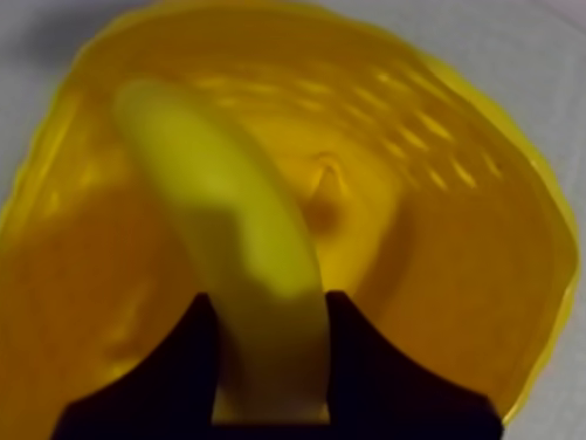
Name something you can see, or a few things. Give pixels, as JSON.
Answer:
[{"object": "banana", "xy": [220, 199]}]

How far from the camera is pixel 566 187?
23.5 cm

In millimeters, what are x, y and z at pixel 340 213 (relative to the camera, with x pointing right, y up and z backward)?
(24, 3, -223)

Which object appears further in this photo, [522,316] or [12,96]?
[12,96]

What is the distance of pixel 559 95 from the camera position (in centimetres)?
23.4

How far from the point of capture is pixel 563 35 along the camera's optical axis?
0.233 m

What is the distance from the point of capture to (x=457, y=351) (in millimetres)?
171

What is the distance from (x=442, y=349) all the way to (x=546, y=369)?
0.389 feet

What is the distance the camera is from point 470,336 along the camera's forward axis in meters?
0.167

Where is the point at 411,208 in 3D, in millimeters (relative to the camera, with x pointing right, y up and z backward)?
(58, 5, -217)

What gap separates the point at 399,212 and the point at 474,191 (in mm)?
54

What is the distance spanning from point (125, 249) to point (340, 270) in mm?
105

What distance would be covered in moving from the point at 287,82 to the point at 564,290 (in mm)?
133

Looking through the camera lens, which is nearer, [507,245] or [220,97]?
[507,245]

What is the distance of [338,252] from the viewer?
0.224 meters

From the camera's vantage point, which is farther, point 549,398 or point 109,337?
point 549,398

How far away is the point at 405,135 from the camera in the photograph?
0.178 metres

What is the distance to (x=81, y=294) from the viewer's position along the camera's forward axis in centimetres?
19.0
